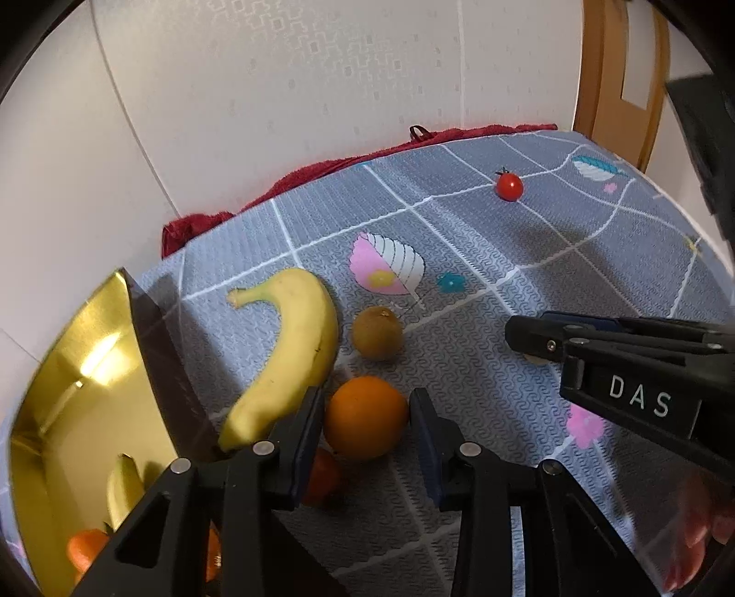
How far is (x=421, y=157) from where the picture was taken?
0.895 feet

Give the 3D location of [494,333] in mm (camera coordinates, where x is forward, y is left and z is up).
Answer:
(152, -75, -8)

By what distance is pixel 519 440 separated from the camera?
0.375ft

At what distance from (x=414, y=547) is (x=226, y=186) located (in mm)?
346

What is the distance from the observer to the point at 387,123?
0.927ft

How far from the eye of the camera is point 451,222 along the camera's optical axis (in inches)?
8.12

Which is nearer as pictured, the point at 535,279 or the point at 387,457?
the point at 387,457

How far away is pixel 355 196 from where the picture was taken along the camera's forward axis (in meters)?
0.25

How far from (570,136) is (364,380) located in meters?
0.56

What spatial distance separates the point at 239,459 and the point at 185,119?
29.7 cm

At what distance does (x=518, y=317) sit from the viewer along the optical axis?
0.418 feet

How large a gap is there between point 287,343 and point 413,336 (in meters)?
0.07

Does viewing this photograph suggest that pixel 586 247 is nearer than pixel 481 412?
No

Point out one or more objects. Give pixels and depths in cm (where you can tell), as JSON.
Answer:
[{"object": "banana", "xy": [294, 349], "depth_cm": 13.5}, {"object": "gold box", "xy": [68, 395]}]

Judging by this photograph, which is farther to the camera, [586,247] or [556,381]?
[586,247]

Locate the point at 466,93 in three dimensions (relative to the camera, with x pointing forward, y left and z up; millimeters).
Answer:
(278, -141, 315)

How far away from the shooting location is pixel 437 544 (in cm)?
9.2

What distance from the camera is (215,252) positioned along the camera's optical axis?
9.04 inches
